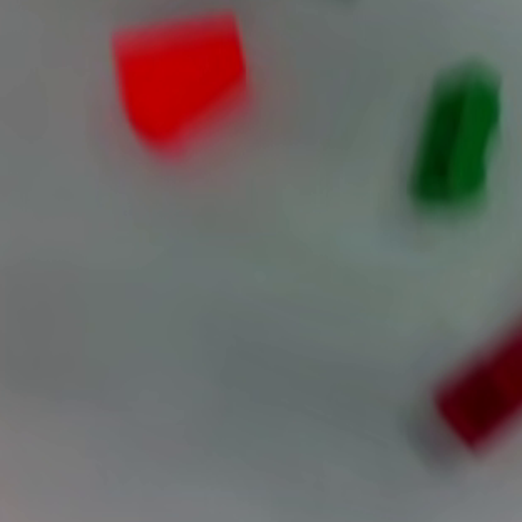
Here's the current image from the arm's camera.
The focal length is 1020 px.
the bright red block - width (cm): 3.2
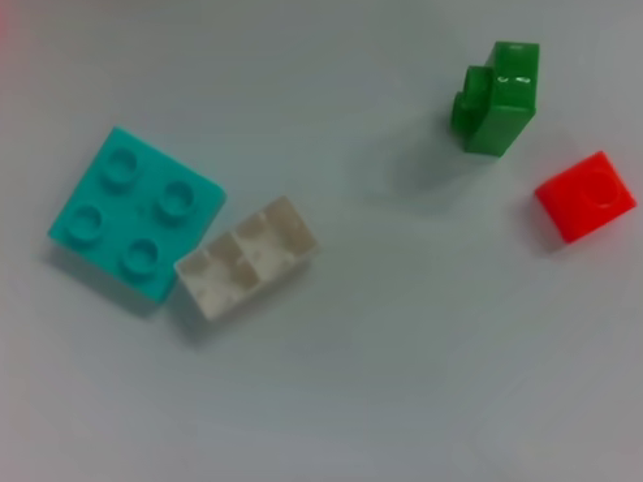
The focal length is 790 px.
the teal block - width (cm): 3.1
